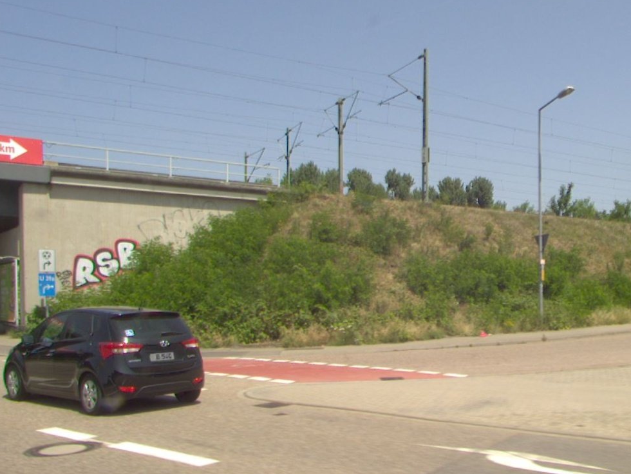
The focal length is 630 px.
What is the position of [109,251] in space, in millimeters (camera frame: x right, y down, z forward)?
(-8766, 692, 29765)

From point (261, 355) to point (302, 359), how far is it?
2.30 metres

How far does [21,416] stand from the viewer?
1018 cm

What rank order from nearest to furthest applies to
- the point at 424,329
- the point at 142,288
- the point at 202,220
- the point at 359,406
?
the point at 359,406 → the point at 424,329 → the point at 142,288 → the point at 202,220

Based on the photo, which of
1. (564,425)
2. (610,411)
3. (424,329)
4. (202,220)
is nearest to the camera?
(564,425)

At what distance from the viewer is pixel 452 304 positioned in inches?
898

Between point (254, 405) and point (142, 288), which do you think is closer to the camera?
point (254, 405)

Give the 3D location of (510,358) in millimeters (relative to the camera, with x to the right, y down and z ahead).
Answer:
(5273, 3148, 16413)

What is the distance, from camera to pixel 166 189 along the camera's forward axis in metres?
30.6

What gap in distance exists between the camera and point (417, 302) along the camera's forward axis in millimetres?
24336

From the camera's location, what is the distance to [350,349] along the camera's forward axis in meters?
19.9

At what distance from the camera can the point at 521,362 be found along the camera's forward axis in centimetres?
1559

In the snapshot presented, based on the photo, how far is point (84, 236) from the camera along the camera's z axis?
2940cm

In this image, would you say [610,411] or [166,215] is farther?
[166,215]

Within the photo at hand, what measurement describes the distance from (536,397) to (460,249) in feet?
70.7

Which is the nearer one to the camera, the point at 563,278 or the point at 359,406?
the point at 359,406

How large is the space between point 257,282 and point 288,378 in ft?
34.0

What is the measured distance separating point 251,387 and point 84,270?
18.6 metres

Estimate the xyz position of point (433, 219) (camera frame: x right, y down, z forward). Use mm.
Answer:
(6232, -939, 33296)

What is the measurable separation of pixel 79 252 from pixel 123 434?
72.8ft

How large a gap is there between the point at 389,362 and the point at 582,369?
16.3 feet

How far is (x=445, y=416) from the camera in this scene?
8872 mm

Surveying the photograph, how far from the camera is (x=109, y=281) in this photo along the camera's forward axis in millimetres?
25945
